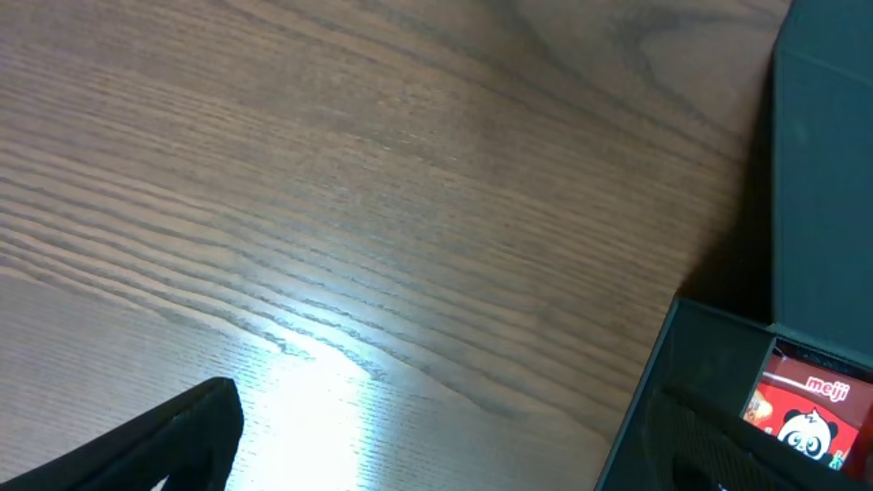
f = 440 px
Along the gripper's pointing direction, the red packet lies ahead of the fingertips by 9.1 centimetres.
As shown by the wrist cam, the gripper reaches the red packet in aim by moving down.
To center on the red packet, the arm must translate right.
